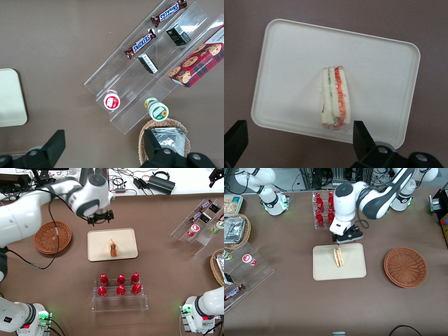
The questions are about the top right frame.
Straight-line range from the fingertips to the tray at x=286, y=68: 0.287 meters.
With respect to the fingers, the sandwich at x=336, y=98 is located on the right.
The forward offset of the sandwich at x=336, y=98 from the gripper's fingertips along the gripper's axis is 0.212 meters.
